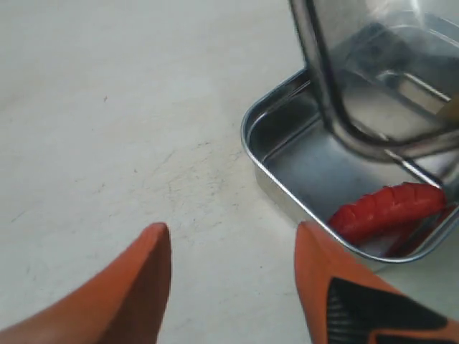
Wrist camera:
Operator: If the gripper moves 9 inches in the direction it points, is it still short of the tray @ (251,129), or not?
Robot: No
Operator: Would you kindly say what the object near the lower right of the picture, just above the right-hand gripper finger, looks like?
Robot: It looks like a red sausage with slits across it.
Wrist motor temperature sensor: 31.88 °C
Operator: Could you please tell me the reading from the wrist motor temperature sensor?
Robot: The wrist motor temperature sensor reads 31.88 °C.
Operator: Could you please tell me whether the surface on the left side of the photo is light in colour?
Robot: Yes, the surface on the left is light in colour.
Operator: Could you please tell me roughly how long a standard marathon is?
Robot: A standard marathon is about 42.2 kilometres long.
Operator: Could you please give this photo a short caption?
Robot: Gripper near a metal container
